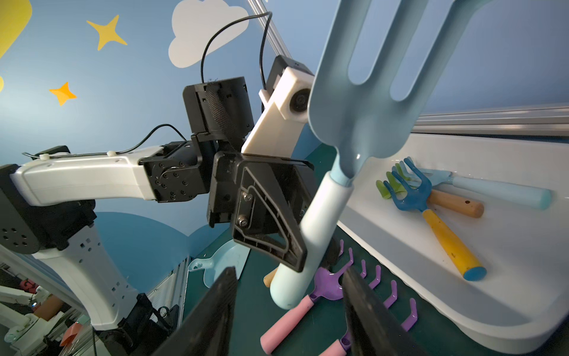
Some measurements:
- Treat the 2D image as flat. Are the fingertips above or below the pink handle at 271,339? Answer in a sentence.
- In the 2D image, the fingertips are above the pink handle at 271,339.
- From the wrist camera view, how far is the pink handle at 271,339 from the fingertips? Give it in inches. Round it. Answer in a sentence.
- The pink handle at 271,339 is 12 inches away.
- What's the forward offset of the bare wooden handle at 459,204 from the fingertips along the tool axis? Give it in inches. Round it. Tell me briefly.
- 8 inches more.
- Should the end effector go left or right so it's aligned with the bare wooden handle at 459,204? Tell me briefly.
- Confirmed: right.
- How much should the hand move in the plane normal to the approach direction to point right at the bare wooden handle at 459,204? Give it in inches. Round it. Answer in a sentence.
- Go 11 inches right and 4 inches down.
